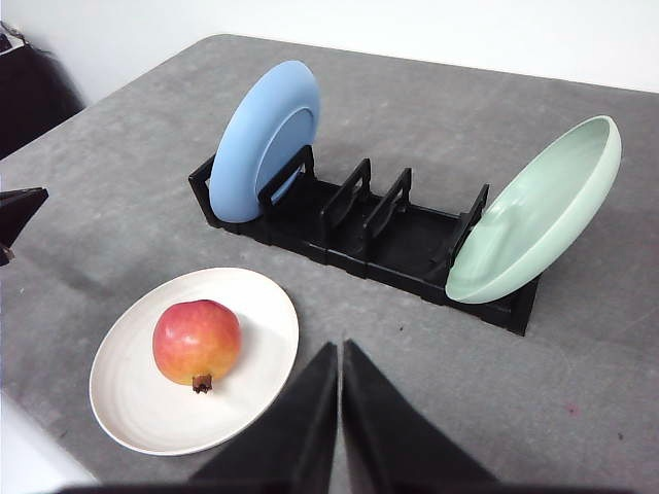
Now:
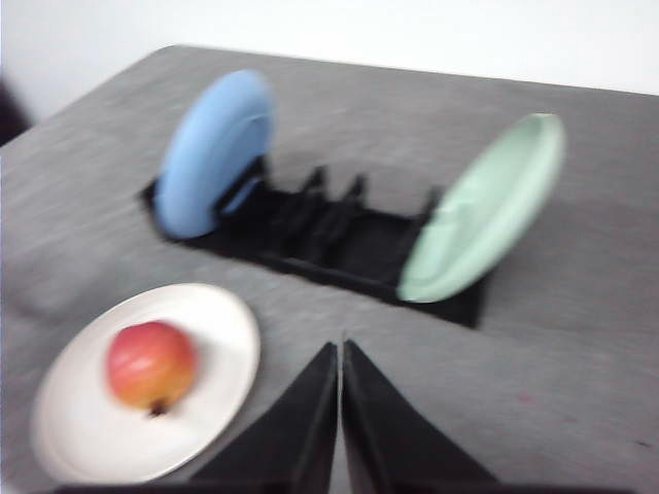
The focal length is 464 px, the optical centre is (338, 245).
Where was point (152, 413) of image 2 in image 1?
[196, 389]
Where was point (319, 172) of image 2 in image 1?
[368, 165]
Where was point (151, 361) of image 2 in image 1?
[198, 339]
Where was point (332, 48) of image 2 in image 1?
[382, 42]
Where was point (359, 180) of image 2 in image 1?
[407, 175]
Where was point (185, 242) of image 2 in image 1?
[231, 227]
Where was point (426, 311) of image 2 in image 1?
[470, 312]
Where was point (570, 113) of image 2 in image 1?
[629, 119]
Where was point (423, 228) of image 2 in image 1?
[471, 228]
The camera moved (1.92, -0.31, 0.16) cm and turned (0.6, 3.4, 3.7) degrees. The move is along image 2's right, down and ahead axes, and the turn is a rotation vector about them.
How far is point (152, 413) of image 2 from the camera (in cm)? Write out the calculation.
Match in image 1: (196, 389)
Lens distortion: small
Without the rotation = (196, 389) rotated by (-0.6, -3.4, -3.7) degrees = (175, 407)
Disparity in x = 175 - 152 = 23 px
Pixels from centre = 175 - 338 = -163 px
Depth = (focal length · move right - pixels from centre · move ahead) / disparity = (464 · 1.92 - (-163) · 0.16) / 23 = (890.88 - (-26.08)) / 23 = 916.96 / 23 = 39.9 cm
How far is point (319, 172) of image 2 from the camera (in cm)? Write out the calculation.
Match in image 1: (368, 165)
Lens distortion: small
Without the rotation = (368, 165) rotated by (-0.6, -3.4, -3.7) degrees = (335, 169)
Disparity in x = 335 - 319 = 16 px
Pixels from centre = 335 - 338 = -3 px
Depth = (focal length · move right - pixels from centre · move ahead) / disparity = (464 · 1.92 - (-3) · 0.16) / 16 = (890.88 - (-0.48)) / 16 = 891.36 / 16 = 55.7 cm
